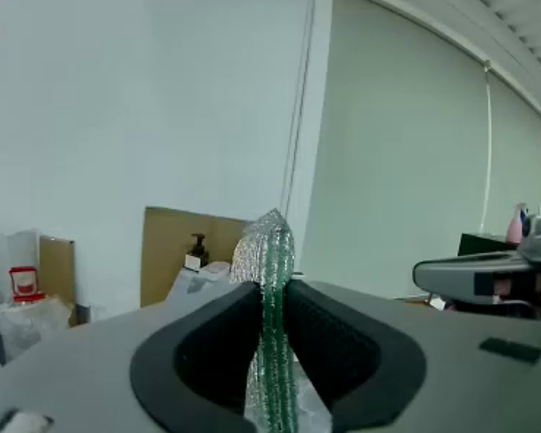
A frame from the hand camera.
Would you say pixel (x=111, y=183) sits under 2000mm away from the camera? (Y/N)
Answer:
Y
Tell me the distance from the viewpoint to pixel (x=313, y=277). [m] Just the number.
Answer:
1.245
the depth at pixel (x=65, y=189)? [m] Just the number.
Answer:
0.792
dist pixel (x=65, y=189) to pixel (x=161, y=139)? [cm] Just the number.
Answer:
53.4
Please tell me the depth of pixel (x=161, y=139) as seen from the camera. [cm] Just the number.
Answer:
83.3
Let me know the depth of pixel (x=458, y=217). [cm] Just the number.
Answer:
143.4
